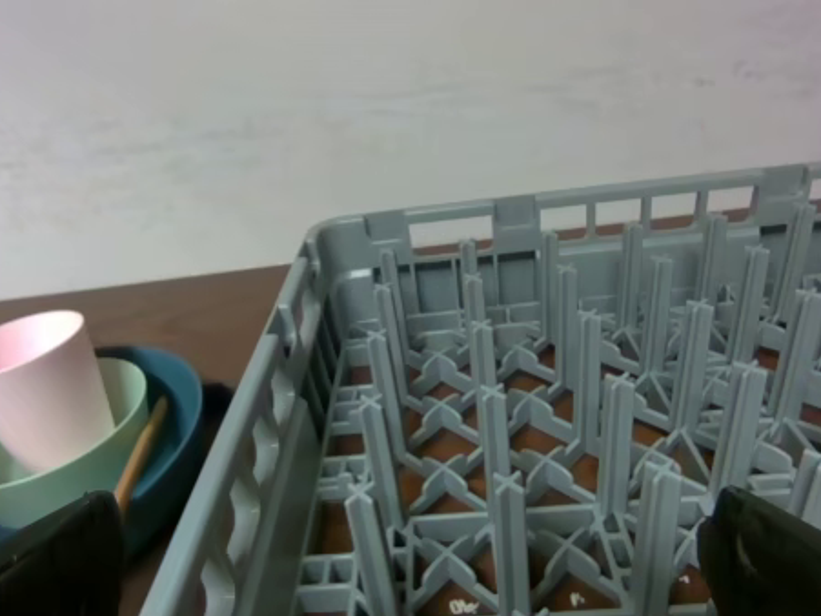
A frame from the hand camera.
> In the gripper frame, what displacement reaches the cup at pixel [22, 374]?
Left by 20.5 cm, down by 8.2 cm, forward by 20.0 cm.
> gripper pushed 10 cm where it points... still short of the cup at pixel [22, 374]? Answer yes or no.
Yes.
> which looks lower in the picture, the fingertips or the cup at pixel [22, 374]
The fingertips.
